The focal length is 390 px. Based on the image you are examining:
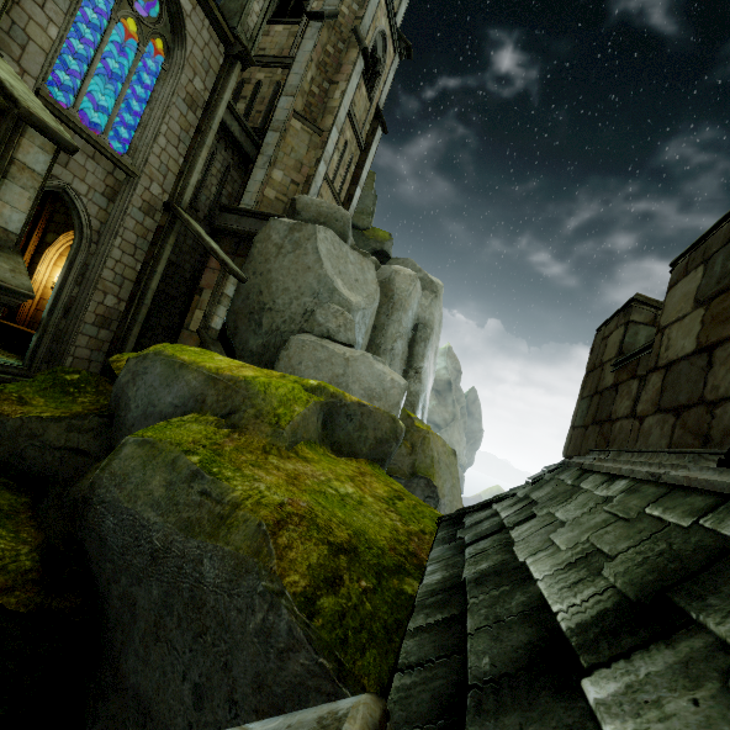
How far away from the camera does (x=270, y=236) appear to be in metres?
14.6

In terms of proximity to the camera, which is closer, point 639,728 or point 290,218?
point 639,728

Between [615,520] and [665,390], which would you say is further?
[665,390]

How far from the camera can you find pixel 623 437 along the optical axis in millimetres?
3619

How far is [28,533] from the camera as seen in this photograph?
17.2ft

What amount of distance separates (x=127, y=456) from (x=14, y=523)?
7.23ft

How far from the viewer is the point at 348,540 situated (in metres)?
3.93

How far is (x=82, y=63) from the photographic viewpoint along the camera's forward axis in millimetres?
15176

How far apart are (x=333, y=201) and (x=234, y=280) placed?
9980 millimetres

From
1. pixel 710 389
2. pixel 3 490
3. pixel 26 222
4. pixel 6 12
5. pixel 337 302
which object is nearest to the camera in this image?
pixel 710 389

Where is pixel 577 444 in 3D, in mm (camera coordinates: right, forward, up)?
(2682, 4999, -1009)

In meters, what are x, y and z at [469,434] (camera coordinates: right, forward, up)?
(19.97, 75.86, -13.46)

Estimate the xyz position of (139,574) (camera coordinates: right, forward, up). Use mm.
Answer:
(-2418, 4153, -2245)

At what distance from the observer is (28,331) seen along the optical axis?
44.1 feet

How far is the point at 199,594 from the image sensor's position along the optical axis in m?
3.55

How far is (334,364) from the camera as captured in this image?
40.2ft

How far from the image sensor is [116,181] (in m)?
12.0

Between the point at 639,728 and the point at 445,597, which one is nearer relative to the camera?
the point at 639,728

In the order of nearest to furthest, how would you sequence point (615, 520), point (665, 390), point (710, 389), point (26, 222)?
point (615, 520) → point (710, 389) → point (665, 390) → point (26, 222)

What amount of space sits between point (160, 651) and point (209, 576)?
1.06 metres

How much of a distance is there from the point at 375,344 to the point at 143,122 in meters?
11.3

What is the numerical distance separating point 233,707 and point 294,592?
101 cm

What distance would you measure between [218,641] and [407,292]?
53.5 ft
